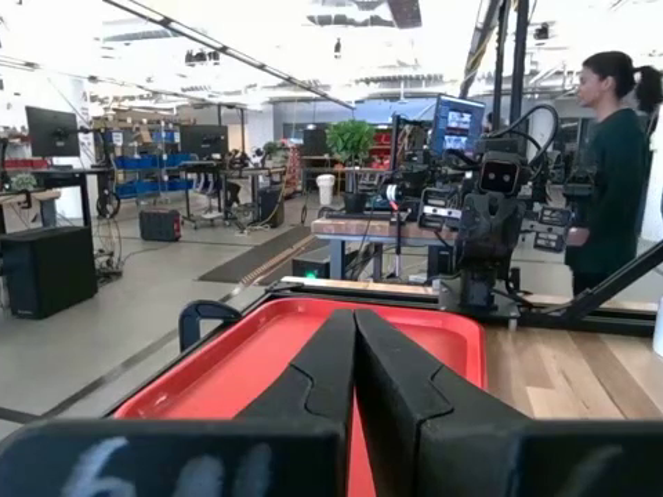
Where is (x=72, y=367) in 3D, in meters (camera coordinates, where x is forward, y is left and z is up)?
(2.380, 1.421, -0.656)

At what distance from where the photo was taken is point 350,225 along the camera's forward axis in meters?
1.787

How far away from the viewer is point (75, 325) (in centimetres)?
296.3

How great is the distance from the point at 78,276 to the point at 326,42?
12.865 feet

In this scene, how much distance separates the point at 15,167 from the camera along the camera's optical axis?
3.672 meters

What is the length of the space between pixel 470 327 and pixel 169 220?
5132mm

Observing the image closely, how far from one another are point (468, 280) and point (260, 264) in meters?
3.758

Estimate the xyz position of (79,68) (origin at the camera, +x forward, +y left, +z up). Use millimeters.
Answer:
(5208, 3012, 2153)

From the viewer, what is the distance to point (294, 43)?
18.011 feet

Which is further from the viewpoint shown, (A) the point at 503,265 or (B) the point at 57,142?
(B) the point at 57,142

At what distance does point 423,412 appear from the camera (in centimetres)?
6.1

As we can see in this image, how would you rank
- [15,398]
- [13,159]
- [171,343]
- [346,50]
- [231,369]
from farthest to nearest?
[346,50] → [13,159] → [171,343] → [15,398] → [231,369]

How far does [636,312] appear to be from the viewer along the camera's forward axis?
730 millimetres

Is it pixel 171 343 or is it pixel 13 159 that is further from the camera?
pixel 13 159

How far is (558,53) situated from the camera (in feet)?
16.378

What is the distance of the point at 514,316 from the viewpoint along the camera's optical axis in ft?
2.335

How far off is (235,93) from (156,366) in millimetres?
4405
